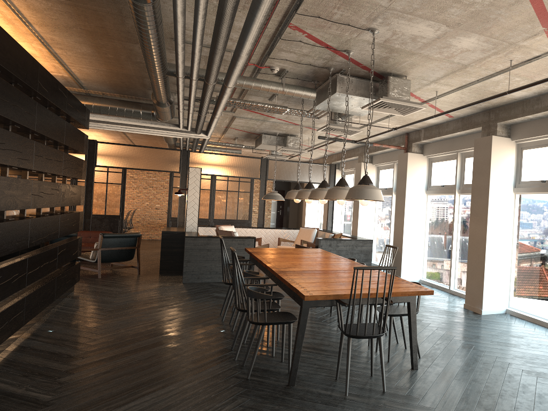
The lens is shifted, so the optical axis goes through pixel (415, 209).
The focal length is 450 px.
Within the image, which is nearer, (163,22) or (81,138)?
(163,22)

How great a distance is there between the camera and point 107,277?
26.0 feet

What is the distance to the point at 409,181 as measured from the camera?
29.9 ft

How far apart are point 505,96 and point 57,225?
5.86m

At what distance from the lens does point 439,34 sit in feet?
13.3

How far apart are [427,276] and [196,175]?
5.08 meters

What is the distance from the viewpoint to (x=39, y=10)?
401cm

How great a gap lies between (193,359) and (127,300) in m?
2.97

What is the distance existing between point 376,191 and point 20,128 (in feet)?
11.6

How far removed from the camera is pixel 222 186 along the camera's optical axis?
12881 millimetres

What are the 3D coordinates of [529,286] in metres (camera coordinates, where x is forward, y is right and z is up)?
(6.54, 1.68, -1.12)

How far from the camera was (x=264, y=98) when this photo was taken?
6892mm

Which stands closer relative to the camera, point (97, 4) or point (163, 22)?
point (97, 4)

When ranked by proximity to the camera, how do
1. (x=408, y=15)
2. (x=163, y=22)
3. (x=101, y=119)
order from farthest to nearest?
(x=101, y=119), (x=163, y=22), (x=408, y=15)

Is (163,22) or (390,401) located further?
(163,22)

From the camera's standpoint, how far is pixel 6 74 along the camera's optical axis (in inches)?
149

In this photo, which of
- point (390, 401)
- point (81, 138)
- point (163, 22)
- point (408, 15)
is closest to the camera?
point (390, 401)

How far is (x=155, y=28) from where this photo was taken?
11.5 ft

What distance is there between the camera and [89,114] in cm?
677

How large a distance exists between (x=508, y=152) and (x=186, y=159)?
873cm

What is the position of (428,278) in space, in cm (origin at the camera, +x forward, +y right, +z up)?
(916, 29, -140)

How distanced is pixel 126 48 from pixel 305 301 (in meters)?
3.63

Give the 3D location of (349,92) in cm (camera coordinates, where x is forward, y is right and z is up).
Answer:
(546, -81, 144)
